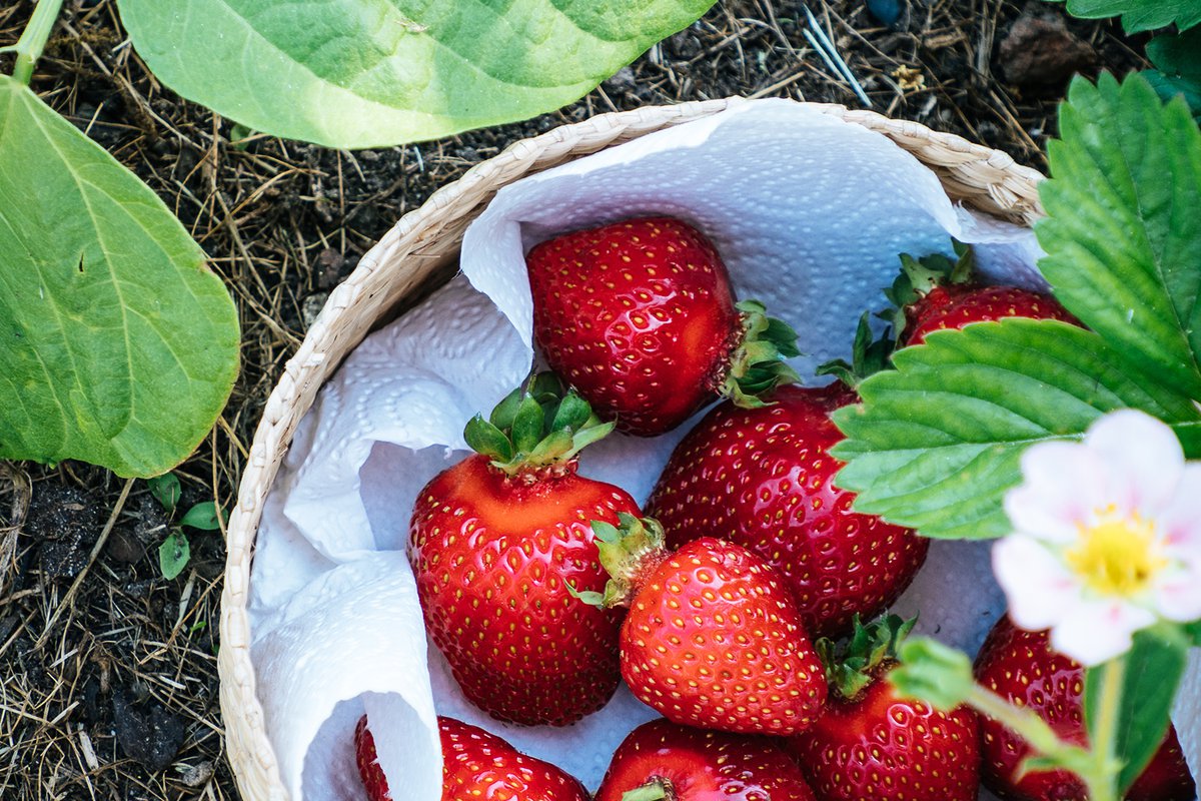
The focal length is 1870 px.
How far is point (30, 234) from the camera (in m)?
0.294
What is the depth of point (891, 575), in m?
0.310
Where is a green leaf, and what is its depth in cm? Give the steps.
Position in the image: (1140, 697)
Edges: (1118, 787), (1164, 624)
Span in the image = sqrt((1164 - 1118)^2 + (787 - 624)^2) = 169 px
Physical span ≈ 2.1 cm
Distance = focal length * physical span / span in the image = 1870 * 2.1 / 169 = 23.2 cm
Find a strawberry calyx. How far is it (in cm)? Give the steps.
Position in the image: (535, 429)
Edges: (468, 445), (612, 422)
Span in the image = sqrt((612 - 468)^2 + (445 - 422)^2) = 146 px
Physical span ≈ 2.3 cm
Distance = focal length * physical span / span in the image = 1870 * 2.3 / 146 = 29.5 cm
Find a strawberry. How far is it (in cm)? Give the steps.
Position in the image: (520, 561)
Edges: (517, 390), (524, 722)
Span in the image = sqrt((524 - 517)^2 + (722 - 390)^2) = 332 px
Physical span ≈ 5.3 cm
Distance = focal length * physical span / span in the image = 1870 * 5.3 / 332 = 29.9 cm
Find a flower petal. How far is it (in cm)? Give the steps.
Position in the image: (1056, 492)
Edges: (1027, 534), (1085, 447)
Span in the image = sqrt((1085 - 1027)^2 + (534 - 447)^2) = 105 px
Physical span ≈ 1.2 cm
Distance = focal length * physical span / span in the image = 1870 * 1.2 / 105 = 21.4 cm
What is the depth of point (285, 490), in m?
0.312
